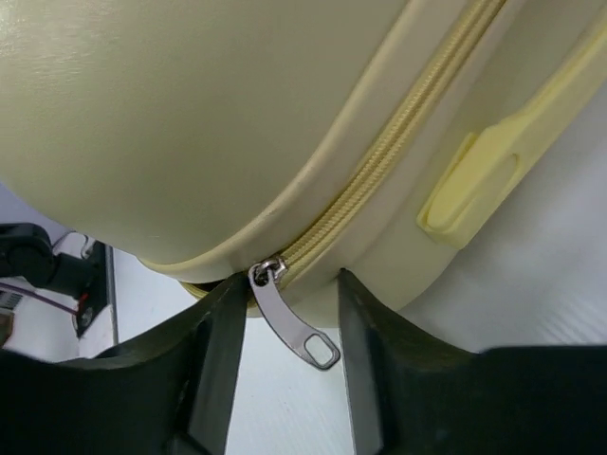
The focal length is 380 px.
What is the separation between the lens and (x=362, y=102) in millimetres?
116

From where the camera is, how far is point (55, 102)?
0.333 feet

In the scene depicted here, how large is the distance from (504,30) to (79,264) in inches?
25.31

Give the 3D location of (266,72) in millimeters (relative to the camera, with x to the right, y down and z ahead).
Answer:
(-11, -44, 103)

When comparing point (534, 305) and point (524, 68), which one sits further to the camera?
point (534, 305)

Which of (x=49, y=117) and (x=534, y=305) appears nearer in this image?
(x=49, y=117)

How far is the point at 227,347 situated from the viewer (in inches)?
3.96

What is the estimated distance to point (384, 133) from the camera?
12.4cm

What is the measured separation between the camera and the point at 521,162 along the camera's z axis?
0.152 meters

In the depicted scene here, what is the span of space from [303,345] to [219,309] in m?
0.035

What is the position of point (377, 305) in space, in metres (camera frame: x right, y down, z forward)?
(0.020, 0.021, 0.104)

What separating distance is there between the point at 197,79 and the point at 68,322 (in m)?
0.688

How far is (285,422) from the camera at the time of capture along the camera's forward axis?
0.258 metres

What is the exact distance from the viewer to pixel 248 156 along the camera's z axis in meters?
0.114

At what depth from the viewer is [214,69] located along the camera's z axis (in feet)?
0.325

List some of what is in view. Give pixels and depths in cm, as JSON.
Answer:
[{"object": "zipper", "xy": [397, 142], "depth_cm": 12.4}]

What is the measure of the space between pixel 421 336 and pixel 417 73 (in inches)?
3.28

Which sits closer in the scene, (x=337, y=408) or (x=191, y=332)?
(x=191, y=332)
